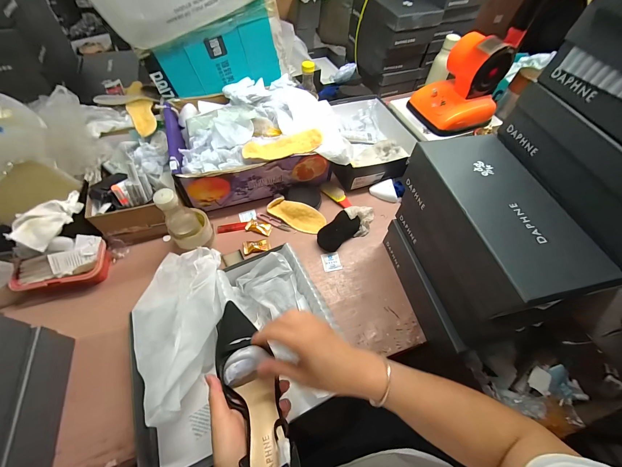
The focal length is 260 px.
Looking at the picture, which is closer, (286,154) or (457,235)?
(457,235)

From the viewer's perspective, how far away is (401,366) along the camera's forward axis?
33.9 centimetres

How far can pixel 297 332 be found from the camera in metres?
0.306

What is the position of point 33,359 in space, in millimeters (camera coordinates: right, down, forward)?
(-458, 208, 433)

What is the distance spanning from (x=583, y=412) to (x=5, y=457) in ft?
4.496

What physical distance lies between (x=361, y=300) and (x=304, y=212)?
26.6 cm

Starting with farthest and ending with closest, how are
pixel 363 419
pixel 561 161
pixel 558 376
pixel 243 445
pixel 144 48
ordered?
pixel 558 376, pixel 144 48, pixel 363 419, pixel 561 161, pixel 243 445

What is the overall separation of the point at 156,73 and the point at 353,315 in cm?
77.5

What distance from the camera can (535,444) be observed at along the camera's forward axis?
292 millimetres

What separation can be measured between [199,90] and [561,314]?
1356 millimetres

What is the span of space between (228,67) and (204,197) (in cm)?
37.4

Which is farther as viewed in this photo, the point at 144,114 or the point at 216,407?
the point at 144,114

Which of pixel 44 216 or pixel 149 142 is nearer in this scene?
pixel 44 216

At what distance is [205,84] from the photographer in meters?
0.734

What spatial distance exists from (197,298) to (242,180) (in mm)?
312

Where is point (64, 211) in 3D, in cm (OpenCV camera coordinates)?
(-51.1, -4.6, 54.4)

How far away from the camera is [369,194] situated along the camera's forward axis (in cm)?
77.8

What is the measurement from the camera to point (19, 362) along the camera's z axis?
0.409 metres

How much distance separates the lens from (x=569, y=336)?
0.899 m

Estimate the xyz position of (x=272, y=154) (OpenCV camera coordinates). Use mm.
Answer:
(-93, -190, 633)

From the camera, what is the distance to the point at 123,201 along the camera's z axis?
22.55 inches

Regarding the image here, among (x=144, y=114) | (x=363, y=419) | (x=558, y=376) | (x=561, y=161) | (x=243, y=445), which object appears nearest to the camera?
(x=243, y=445)

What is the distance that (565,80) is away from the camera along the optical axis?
37.3 centimetres
